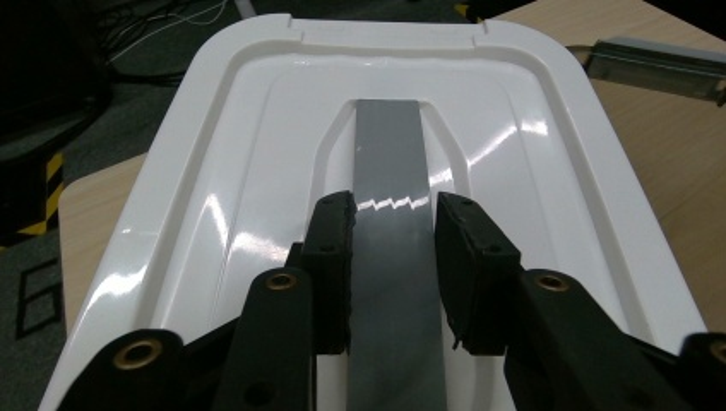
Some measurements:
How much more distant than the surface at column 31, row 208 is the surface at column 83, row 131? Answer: 19.1 cm
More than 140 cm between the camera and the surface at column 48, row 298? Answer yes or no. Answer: no
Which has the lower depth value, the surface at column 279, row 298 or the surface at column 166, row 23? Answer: the surface at column 279, row 298
